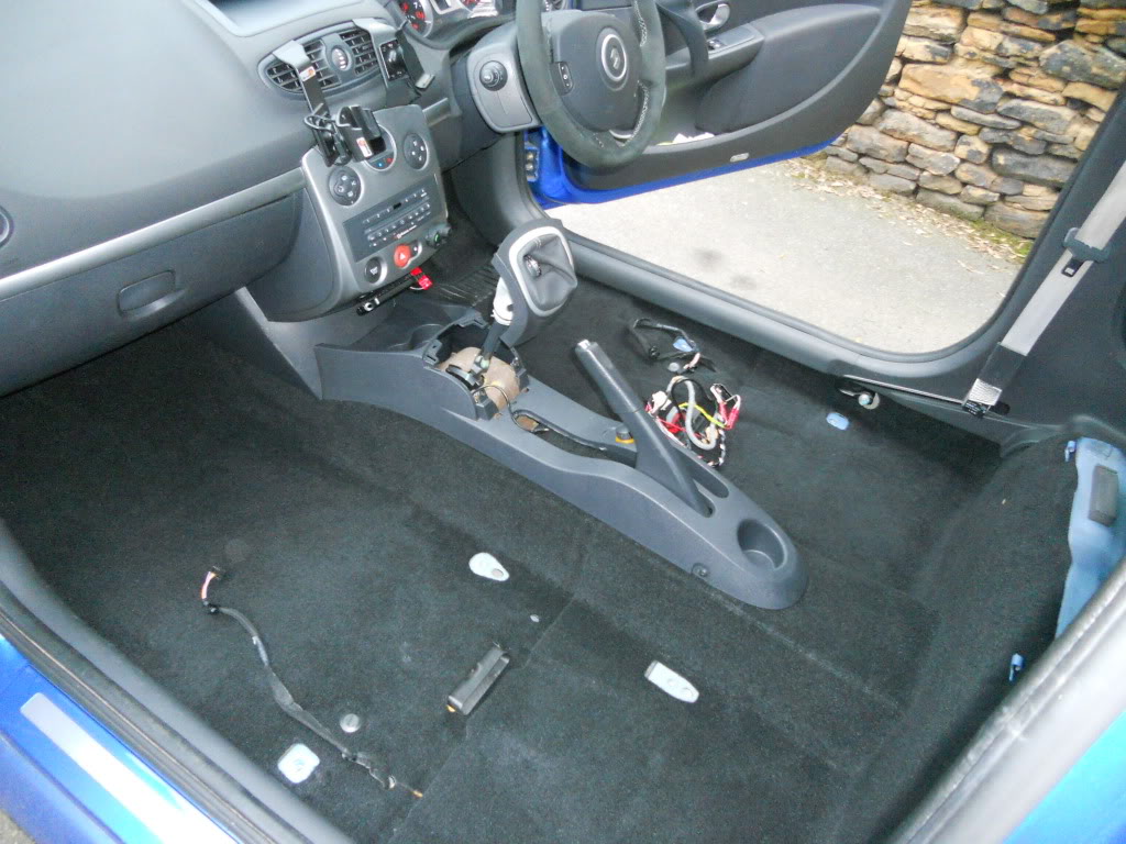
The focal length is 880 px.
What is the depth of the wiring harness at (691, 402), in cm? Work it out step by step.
Opposite edges: (627, 328), (727, 451)
Actual size ≈ 28.2 cm
Size in pixels = √((727 - 627)² + (451 - 328)²) = 159 px
Distance from the camera = focal length × actual size / size in pixels = 880 × 28.2 / 159 = 156.1 cm
